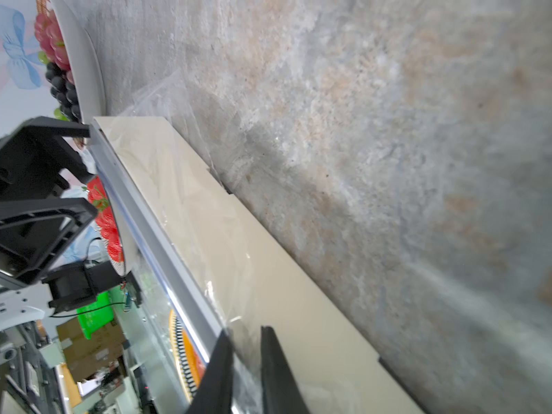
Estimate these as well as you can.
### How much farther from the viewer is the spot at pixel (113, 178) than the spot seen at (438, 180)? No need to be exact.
by 0.06 m

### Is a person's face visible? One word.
No

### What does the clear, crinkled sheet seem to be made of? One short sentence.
It seems to be made of thin plastic.

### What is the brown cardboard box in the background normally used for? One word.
Storage

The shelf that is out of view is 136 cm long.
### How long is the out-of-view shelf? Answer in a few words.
136 cm long

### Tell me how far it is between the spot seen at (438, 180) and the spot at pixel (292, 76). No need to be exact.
About 0.07 m apart.

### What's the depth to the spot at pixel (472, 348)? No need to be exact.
Estimated at 0.09 m.

